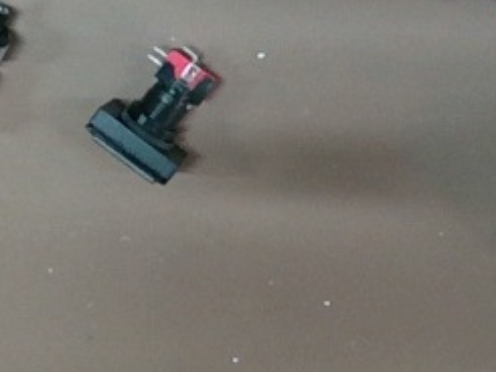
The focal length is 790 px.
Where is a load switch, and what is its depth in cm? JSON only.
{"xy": [150, 116], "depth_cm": 40.0}
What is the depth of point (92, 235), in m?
0.453
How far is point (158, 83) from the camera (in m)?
0.400
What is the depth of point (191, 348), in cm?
46.7
